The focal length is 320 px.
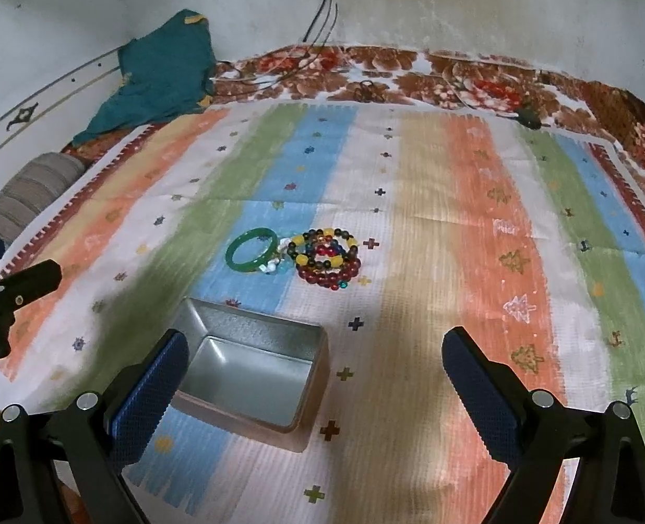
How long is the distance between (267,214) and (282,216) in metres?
0.024

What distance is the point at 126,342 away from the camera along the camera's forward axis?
315mm

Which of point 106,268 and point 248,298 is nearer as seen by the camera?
point 248,298

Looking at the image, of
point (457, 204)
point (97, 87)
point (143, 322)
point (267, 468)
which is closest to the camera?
point (267, 468)

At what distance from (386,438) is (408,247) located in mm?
229

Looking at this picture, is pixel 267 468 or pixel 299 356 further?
pixel 299 356

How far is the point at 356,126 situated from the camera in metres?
0.623

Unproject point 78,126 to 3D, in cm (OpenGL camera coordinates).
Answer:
(-88.2, 47.6, -82.8)

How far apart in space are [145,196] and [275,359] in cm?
41.4

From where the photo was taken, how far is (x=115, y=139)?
741mm

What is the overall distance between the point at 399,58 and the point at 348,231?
0.721m

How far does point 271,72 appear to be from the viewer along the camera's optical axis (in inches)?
34.68

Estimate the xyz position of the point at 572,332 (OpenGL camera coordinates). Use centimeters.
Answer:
(28.5, -8.4, -27.9)

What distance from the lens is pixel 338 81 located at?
2.640ft

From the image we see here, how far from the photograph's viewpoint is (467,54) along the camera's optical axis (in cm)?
77.8

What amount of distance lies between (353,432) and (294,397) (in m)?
0.063

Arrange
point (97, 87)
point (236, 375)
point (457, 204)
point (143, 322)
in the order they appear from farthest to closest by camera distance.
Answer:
point (97, 87)
point (457, 204)
point (143, 322)
point (236, 375)

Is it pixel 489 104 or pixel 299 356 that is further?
pixel 489 104

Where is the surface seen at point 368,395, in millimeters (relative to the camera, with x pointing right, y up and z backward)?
(41, -120, -269)

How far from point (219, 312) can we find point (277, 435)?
12.7 cm

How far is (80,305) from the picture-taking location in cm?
35.4

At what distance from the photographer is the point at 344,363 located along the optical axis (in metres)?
0.296

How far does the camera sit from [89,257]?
42.3 cm
